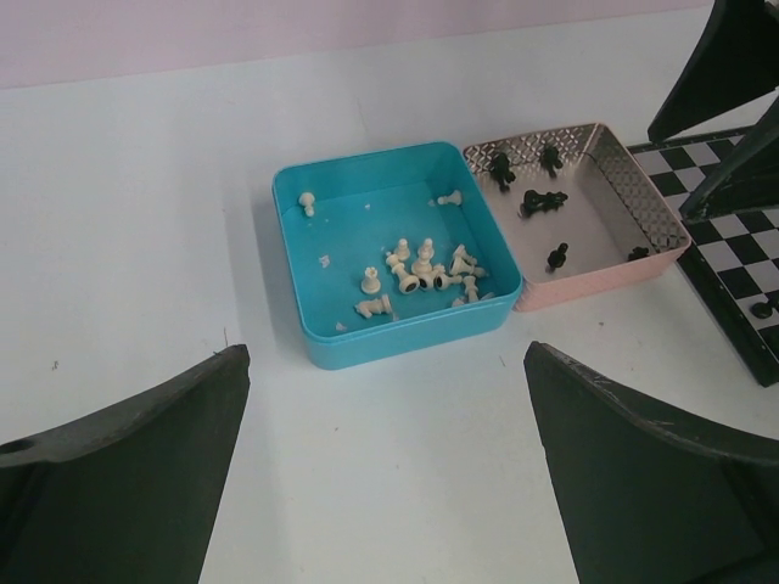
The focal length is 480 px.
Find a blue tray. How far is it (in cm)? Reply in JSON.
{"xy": [377, 197], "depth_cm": 49.5}
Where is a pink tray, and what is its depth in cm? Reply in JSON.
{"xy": [615, 212], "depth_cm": 50.0}
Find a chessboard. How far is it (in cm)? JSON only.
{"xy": [728, 264], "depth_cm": 45.9}
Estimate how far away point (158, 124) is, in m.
0.538
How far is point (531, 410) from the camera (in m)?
0.392
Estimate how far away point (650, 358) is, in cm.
42.1
